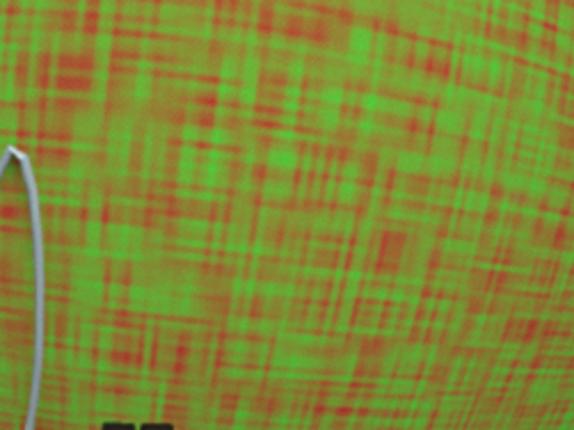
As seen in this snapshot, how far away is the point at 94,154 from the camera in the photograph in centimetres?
15.8

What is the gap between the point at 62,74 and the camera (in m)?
0.150

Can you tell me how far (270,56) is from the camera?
16.1 cm

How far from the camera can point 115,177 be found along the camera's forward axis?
16.1cm

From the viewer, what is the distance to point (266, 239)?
17.5 centimetres

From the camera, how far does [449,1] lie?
167 mm

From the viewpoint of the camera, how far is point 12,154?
150mm

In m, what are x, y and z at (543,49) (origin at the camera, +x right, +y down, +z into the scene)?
(0.094, -0.059, 0.177)

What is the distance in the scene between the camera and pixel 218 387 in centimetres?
18.6

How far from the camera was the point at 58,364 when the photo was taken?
0.565 ft
